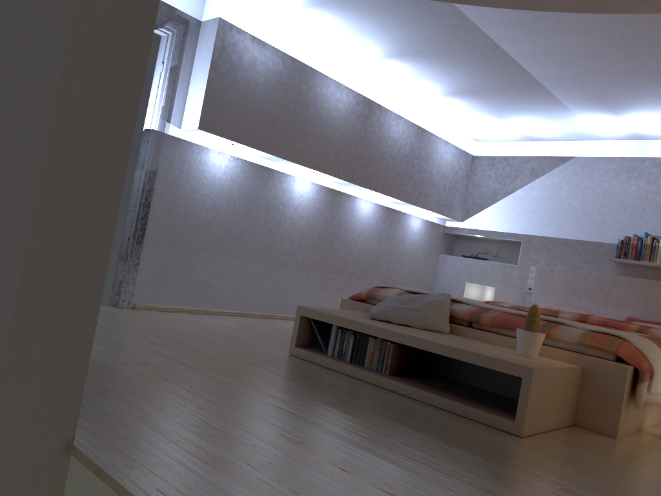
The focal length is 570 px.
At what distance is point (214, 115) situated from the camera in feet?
13.9

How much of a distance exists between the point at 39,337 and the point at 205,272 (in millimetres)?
3171

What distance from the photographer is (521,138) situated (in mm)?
6507

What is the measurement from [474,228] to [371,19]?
3386 mm

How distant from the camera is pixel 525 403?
249cm

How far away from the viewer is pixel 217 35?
4.17 metres

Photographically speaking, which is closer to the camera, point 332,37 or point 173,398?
point 173,398

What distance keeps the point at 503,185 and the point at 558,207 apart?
0.71m

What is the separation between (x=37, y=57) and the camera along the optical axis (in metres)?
1.52

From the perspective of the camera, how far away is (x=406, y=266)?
21.8 ft

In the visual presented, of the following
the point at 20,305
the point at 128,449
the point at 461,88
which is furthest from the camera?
the point at 461,88

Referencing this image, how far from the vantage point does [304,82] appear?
4840 millimetres

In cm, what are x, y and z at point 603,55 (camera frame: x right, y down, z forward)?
(193, -136, 404)

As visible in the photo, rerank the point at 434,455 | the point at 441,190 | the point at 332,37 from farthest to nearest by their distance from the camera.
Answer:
the point at 441,190 → the point at 332,37 → the point at 434,455

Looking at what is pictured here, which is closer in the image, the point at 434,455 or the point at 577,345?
the point at 434,455

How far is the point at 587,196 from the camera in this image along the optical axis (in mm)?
6043

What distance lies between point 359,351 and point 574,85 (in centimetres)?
302

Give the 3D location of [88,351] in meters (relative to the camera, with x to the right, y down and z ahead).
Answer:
(-0.65, 0.28, 1.54)

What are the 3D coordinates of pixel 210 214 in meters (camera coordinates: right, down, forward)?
(-0.96, -0.27, 4.57)

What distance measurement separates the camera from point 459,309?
358 cm

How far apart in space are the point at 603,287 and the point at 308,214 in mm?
3031

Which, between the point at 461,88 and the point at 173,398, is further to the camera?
the point at 461,88

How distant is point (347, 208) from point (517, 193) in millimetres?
2144
